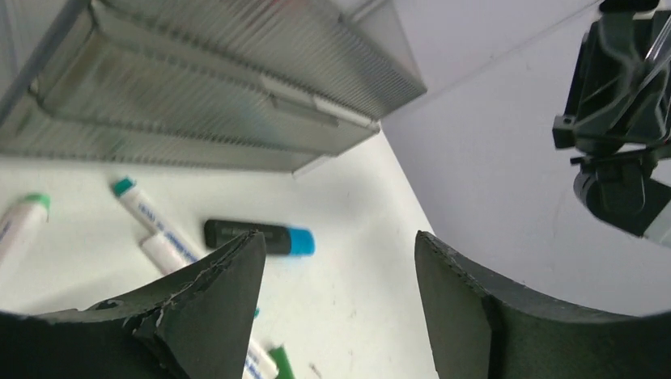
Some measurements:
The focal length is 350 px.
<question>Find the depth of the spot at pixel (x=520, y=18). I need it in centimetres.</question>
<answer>Its depth is about 64.6 cm.</answer>
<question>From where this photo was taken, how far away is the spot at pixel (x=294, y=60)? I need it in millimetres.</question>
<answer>Its depth is about 184 mm.</answer>
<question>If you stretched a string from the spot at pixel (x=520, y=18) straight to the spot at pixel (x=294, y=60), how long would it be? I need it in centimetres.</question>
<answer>About 64.0 cm apart.</answer>
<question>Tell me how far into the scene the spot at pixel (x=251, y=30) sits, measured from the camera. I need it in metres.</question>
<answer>I'd estimate 0.153 m.</answer>
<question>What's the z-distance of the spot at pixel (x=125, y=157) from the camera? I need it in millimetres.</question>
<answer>It's 212 mm away.</answer>
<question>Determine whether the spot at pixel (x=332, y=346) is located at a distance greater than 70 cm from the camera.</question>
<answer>no</answer>
